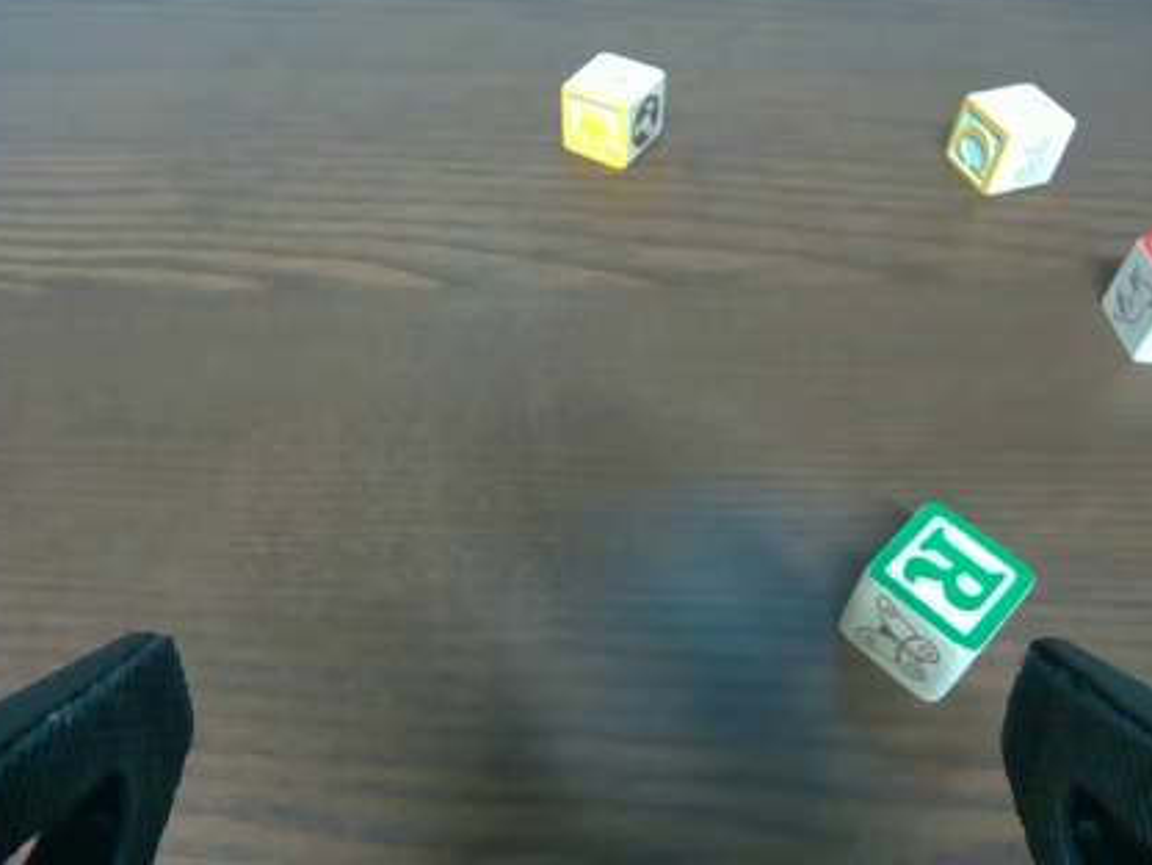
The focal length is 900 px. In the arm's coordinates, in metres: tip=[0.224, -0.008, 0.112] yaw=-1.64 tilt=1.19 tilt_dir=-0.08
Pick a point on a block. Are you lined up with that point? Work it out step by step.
Block: at (943, 590)
Going straight down, the gripper lands: below the picture
Error right in the picture ≈ 0.084 m
Error up in the picture ≈ 0.063 m
Picture right, in the arm's axes = (cos(yaw), sin(yaw)) = (cos(-1.64), sin(-1.64)) = (-0.069, -0.998)
Picture up, in the arm's axes = (-sin(yaw), cos(yaw)) = (0.998, -0.069)
Move = error right * picture right + error up * picture up = 0.084 * (-0.069, -0.998) + 0.063 * (0.998, -0.069) = (0.057, -0.088) m
Target = tip + move = (0.224, -0.008) + (0.057, -0.088) = (0.281, -0.096) m
Distance to move = sqrt(0.057^2 + (-0.088)^2) = 0.105 m
Lined up (within 0.02 m)? 0.105 >= 0.02, so no
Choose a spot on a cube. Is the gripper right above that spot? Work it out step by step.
Cube: at (617, 92)
Going straight down, the gripper lands: below the picture
Error right in the picture ≈ 0.011 m
Error up in the picture ≈ 0.269 m
Picture right, in the arm's axes = (cos(yaw), sin(yaw)) = (cos(-1.64), sin(-1.64)) = (-0.069, -0.998)
Picture up, in the arm's axes = (-sin(yaw), cos(yaw)) = (0.998, -0.069)
Move = error right * picture right + error up * picture up = 0.011 * (-0.069, -0.998) + 0.269 * (0.998, -0.069) = (0.268, -0.030) m
Target = tip + move = (0.224, -0.008) + (0.268, -0.030) = (0.492, -0.038) m
Distance to move = sqrt(0.268^2 + (-0.030)^2) = 0.270 m
Lined up (within 0.02 m)? 0.270 >= 0.02, so no
